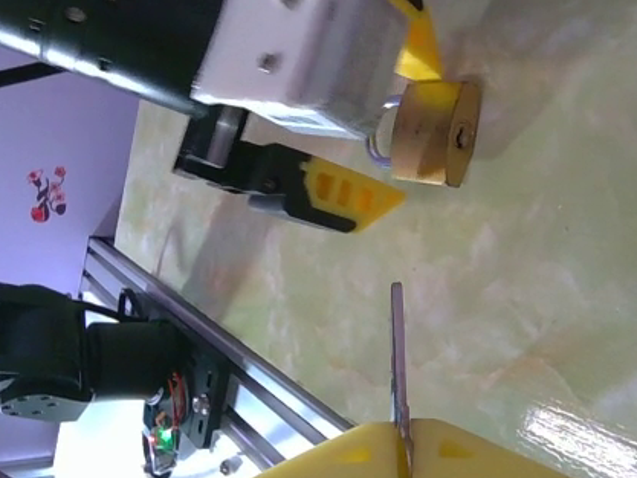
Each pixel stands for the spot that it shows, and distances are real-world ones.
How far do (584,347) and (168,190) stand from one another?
1.457 ft

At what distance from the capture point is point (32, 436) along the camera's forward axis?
0.775 m

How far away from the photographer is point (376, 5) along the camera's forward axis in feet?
0.564

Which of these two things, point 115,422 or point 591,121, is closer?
point 591,121

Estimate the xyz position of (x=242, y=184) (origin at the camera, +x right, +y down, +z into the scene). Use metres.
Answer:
(-0.030, -0.022, 0.242)

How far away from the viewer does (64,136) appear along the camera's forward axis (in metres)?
0.741

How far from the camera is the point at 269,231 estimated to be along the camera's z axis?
0.413 metres

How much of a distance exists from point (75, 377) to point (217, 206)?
15.8 centimetres

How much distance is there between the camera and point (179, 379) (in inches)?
19.02

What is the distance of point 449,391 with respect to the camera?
0.265m

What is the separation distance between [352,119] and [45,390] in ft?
1.117

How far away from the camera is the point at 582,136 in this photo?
220 millimetres

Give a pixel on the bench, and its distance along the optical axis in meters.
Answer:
[631,231], 0.201 meters

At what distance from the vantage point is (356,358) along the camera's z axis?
1.059 ft

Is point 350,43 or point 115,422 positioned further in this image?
point 115,422

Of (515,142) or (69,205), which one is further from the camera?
(69,205)

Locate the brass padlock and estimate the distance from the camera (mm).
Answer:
[433, 136], 254 mm

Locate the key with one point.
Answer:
(397,362)

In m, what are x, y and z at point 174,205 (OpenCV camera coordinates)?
(-0.129, -0.031, 0.562)

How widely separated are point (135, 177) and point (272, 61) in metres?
0.527
